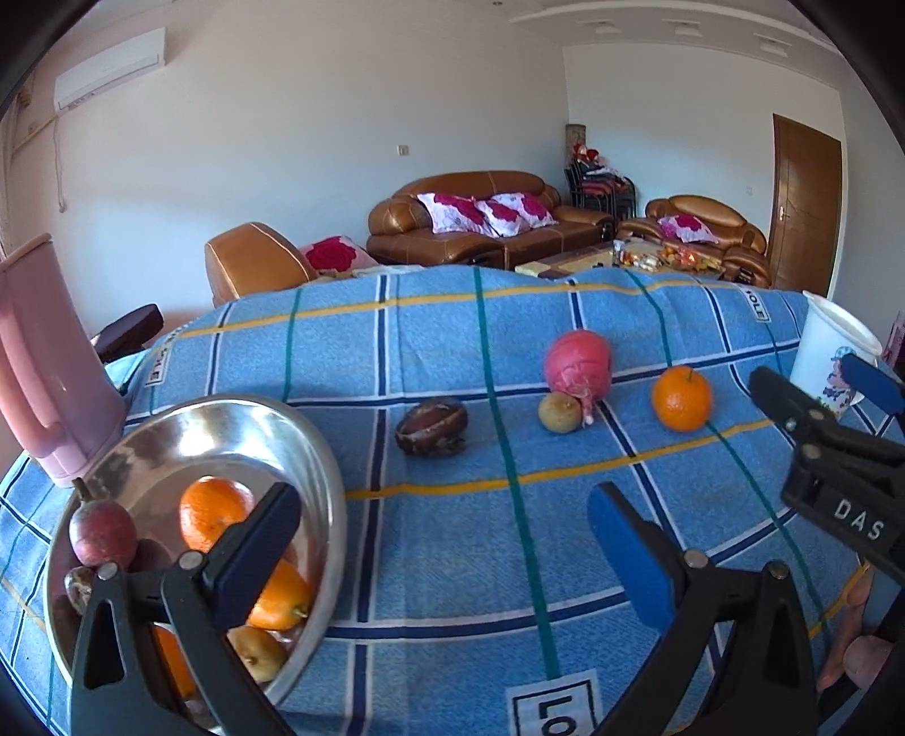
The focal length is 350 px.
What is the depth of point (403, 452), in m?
0.209
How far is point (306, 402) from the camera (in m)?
0.245
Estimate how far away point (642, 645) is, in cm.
9.9
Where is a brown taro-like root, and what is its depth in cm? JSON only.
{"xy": [435, 425], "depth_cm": 18.9}
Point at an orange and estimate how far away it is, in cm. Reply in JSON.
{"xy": [683, 397], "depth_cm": 18.6}
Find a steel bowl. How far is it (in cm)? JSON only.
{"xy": [253, 440], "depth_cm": 20.6}
